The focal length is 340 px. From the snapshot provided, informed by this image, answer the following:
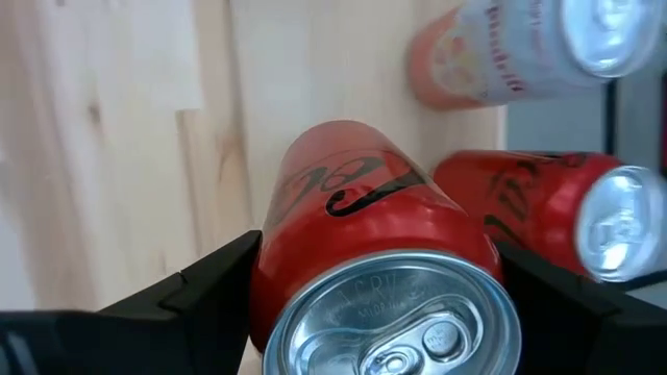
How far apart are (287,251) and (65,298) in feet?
0.867

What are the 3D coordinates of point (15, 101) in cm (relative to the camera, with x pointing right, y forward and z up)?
(-21.5, 22.3, 5.8)

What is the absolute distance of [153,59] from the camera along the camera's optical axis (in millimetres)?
242

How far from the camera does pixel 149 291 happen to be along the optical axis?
6.6cm

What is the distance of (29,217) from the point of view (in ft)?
0.765

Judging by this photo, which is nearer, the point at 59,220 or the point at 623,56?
the point at 623,56

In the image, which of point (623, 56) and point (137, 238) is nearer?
point (623, 56)

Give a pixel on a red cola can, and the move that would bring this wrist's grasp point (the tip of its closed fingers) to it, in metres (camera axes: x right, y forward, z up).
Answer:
(354, 209), offset (-0.007, -0.037, 0.014)

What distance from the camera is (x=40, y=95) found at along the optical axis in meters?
0.226

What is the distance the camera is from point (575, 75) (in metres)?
0.143

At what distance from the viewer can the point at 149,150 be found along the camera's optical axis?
0.249 m

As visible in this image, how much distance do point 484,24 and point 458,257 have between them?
14.4 cm

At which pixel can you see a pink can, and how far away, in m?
(490,52), 0.163 m

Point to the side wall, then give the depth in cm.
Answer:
[273, 265], 7.4 cm

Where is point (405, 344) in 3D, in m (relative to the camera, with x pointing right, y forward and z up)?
(0.015, 0.072, -0.033)

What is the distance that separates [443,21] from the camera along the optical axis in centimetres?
20.6

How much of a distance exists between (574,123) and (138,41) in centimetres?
162.7

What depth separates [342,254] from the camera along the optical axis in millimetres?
67

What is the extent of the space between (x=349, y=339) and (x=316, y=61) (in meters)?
0.197
